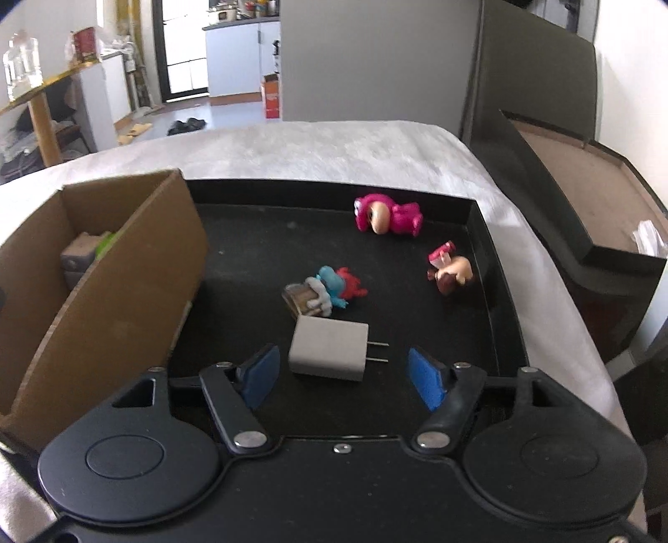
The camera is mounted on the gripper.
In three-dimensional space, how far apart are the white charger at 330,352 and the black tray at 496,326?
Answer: Somewhere around 0.125 metres.
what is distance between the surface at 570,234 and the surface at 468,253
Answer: Somewhere around 0.165 metres.
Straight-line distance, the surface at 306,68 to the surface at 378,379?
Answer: Best guess: 1.385 metres.
